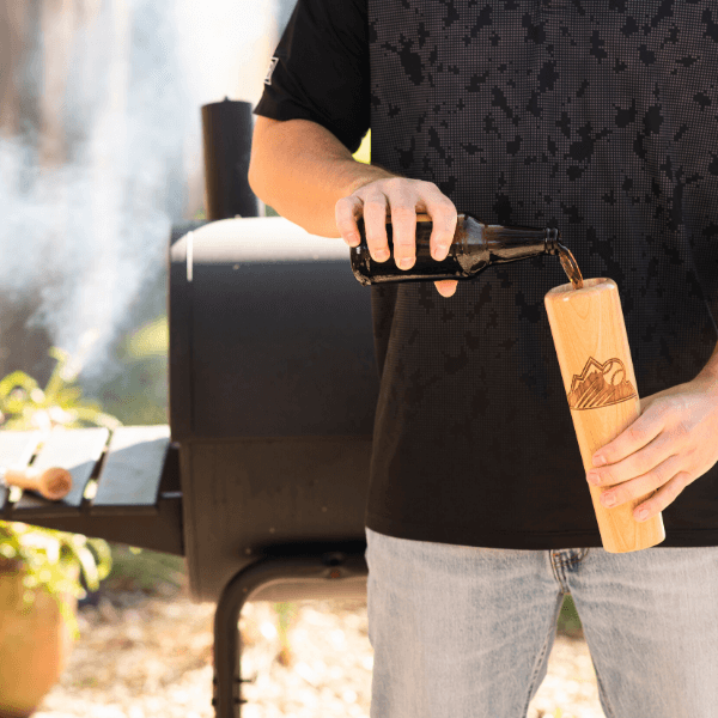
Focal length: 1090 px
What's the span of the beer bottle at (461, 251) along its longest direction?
22.3 centimeters.

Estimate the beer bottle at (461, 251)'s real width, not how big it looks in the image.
6.7 centimeters.

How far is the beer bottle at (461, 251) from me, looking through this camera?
116.2 centimeters.

